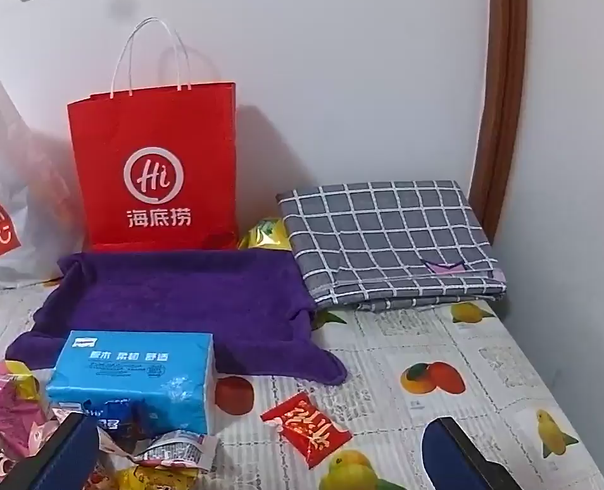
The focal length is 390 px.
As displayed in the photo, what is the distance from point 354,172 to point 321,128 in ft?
0.33

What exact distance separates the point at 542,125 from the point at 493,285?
296mm

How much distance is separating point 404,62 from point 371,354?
49.2 cm

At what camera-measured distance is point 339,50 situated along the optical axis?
591 millimetres

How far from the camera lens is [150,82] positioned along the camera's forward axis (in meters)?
0.56

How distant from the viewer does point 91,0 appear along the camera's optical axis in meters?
0.48

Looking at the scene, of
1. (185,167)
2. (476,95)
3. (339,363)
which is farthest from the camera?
(476,95)

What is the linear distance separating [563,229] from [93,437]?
2.176ft

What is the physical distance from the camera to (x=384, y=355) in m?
0.44

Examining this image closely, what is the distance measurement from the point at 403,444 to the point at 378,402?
0.187 ft

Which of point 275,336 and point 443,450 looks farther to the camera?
point 275,336

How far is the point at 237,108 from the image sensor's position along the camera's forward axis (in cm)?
60.8

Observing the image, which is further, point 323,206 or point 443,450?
point 323,206

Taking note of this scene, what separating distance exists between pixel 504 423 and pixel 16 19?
0.92 meters

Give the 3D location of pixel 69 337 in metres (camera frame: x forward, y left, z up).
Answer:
(0.339, 0.236, -0.089)

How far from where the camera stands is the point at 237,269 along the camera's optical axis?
1.845 ft

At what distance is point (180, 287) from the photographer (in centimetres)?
52.9

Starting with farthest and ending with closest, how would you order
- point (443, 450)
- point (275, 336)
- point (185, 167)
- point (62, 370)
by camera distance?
point (185, 167)
point (275, 336)
point (62, 370)
point (443, 450)

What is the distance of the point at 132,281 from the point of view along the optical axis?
0.53 metres

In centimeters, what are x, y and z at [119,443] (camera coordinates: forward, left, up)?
(27.8, 15.7, -16.9)

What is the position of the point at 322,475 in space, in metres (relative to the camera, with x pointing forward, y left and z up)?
(0.294, -0.022, -0.197)

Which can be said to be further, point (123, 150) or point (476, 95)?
point (476, 95)

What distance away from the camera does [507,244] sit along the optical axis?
68.0cm
